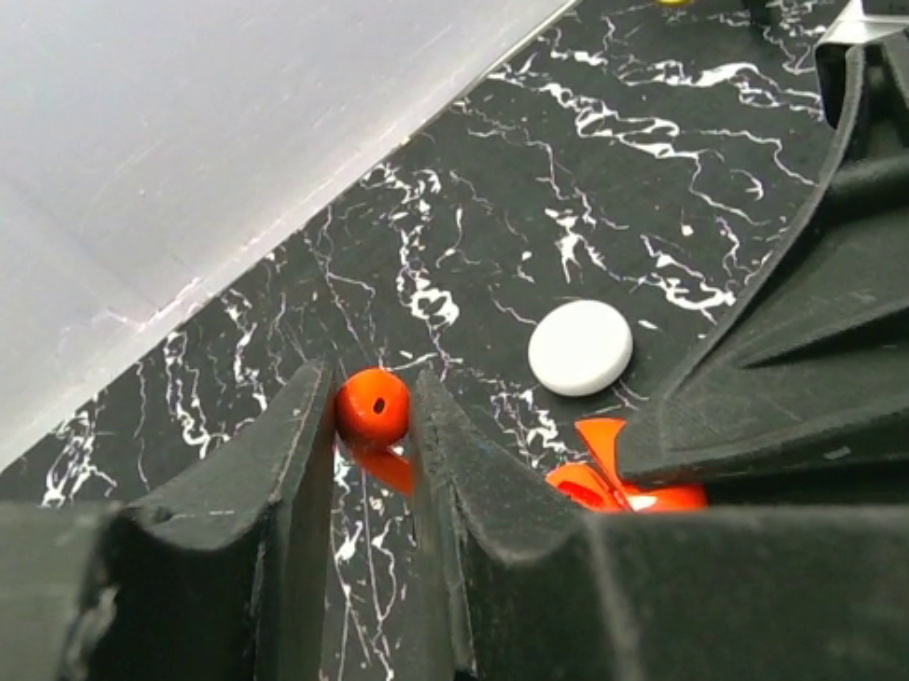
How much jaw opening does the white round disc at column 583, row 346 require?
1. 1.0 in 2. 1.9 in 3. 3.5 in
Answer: 2
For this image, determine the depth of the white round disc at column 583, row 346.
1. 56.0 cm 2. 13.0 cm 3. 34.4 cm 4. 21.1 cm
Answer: 3
